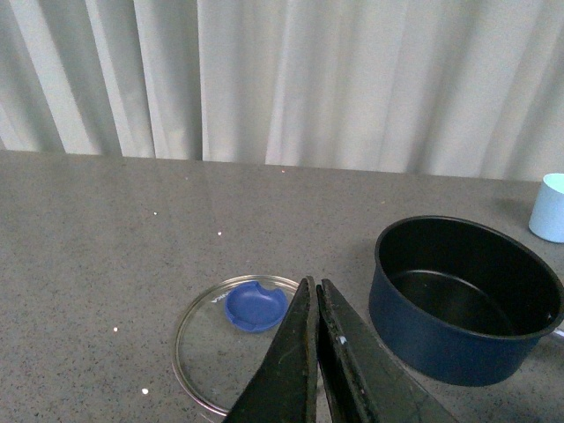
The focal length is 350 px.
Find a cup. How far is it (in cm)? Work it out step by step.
Location: (547, 218)
Edge pixels: (546, 174), (546, 240)
Apparent size = 240 − 174 = 66 px
True size ≈ 9.6 cm
Depth = focal length × true size ÷ apparent size = 350 × 9.6 ÷ 66 = 50.9 cm
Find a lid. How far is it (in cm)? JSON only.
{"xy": [218, 356], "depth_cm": 34.5}
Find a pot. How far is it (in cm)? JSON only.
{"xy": [464, 300], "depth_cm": 41.2}
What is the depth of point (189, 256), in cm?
47.4
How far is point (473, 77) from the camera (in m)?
0.58
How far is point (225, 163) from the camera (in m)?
0.72
